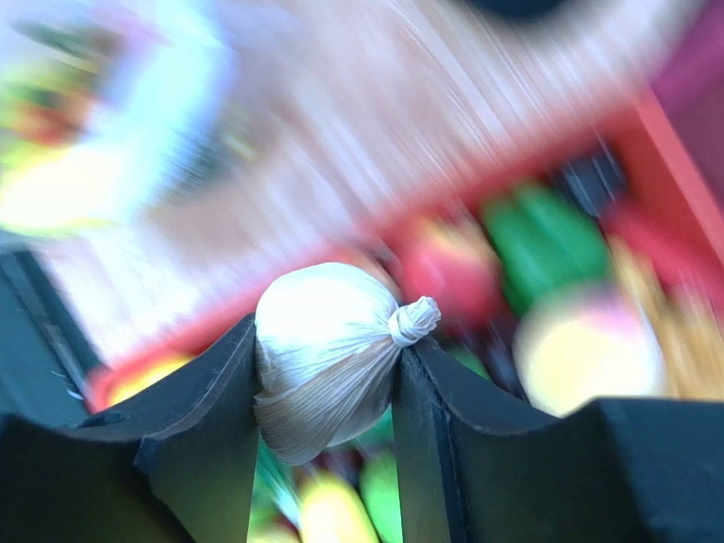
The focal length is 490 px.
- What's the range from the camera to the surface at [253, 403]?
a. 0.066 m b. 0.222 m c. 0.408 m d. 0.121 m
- d
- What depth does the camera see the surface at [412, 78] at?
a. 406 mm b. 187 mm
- a
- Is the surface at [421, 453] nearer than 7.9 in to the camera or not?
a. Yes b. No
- a
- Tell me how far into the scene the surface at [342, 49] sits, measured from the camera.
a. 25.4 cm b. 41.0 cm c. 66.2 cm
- b
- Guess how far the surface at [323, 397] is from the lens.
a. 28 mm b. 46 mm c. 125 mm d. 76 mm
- c
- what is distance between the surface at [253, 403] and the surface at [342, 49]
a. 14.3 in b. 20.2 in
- a
